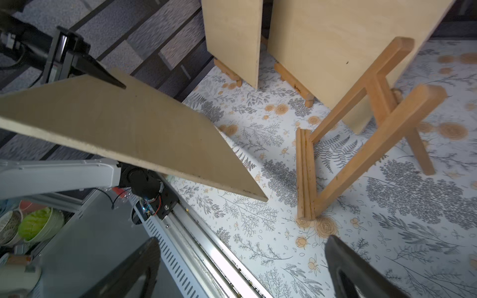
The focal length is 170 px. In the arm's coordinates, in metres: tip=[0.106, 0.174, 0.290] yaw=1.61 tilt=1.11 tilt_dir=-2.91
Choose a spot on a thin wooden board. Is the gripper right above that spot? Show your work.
Thin wooden board: pixel (128, 134)
Going straight down, the gripper lands at: (296, 267)
Gap right in the picture: about -0.139 m
Gap up in the picture: about 0.113 m
Picture right, in the arm's axes = (cos(yaw), sin(yaw)) = (cos(1.61), sin(1.61)) = (-0.039, 0.999)
Picture up, in the arm's axes = (-sin(yaw), cos(yaw)) = (-0.999, -0.039)
Move = gap right * picture right + gap up * picture up = -0.139 * (-0.039, 0.999) + 0.113 * (-0.999, -0.039) = (-0.107, -0.143) m
New position = tip + move = (0.106, 0.174) + (-0.107, -0.143) = (-0.001, 0.031) m
Distance to move = sqrt((-0.107)^2 + (-0.143)^2) = 0.179 m
Lined up (within 0.02 m)? 0.179 >= 0.02, so no
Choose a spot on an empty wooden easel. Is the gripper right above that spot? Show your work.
Empty wooden easel: pixel (381, 102)
Going straight down, the gripper lands at: (296, 267)
Gap right in the picture: about 0.141 m
Gap up in the picture: about 0.138 m
Picture right, in the arm's axes = (cos(yaw), sin(yaw)) = (cos(1.61), sin(1.61)) = (-0.039, 0.999)
Picture up, in the arm's axes = (-sin(yaw), cos(yaw)) = (-0.999, -0.039)
Move = gap right * picture right + gap up * picture up = 0.141 * (-0.039, 0.999) + 0.138 * (-0.999, -0.039) = (-0.143, 0.135) m
New position = tip + move = (0.106, 0.174) + (-0.143, 0.135) = (-0.037, 0.309) m
Distance to move = sqrt((-0.143)^2 + 0.135^2) = 0.197 m
Lined up (within 0.02 m)? 0.197 >= 0.02, so no
